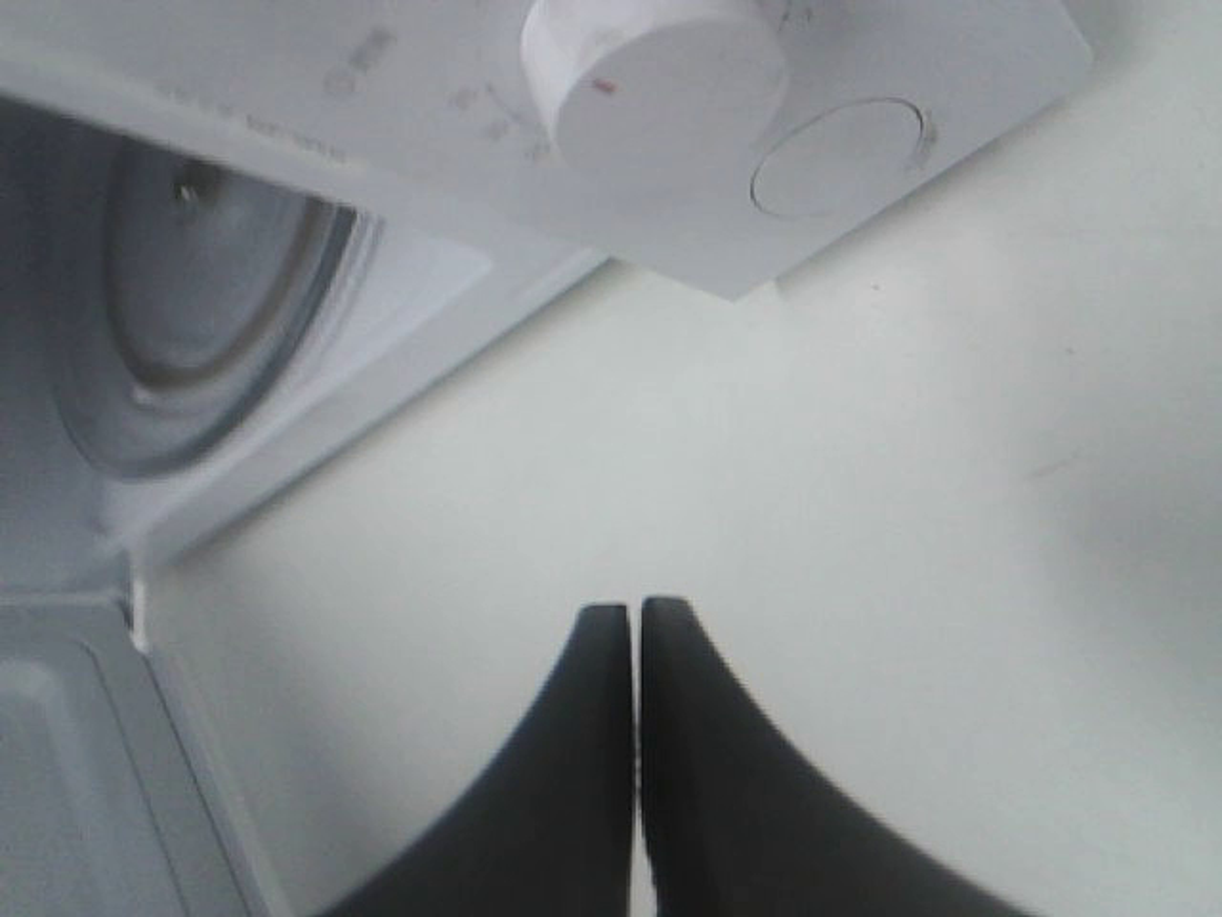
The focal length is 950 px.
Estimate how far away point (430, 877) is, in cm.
6.1
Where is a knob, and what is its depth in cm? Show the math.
Location: (659, 65)
Edges: (535, 97), (781, 97)
Span in pixels = 781 - 535 = 246 px
True span ≈ 3.7 cm
Depth = focal length * true span / span in pixels = 950 * 3.7 / 246 = 14.3 cm
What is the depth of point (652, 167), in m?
0.153
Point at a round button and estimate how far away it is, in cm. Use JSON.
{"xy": [841, 161], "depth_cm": 19.0}
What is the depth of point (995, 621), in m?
0.202
